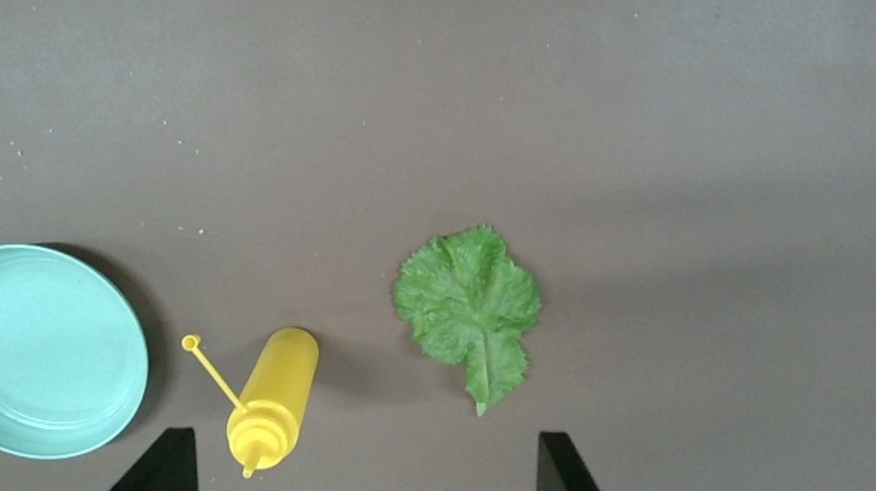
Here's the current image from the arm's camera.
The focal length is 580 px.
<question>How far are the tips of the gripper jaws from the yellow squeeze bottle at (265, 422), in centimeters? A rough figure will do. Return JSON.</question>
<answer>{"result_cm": 23}</answer>
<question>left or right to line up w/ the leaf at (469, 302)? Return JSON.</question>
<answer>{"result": "right"}</answer>
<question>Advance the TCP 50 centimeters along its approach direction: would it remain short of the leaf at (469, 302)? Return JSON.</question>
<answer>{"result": false}</answer>
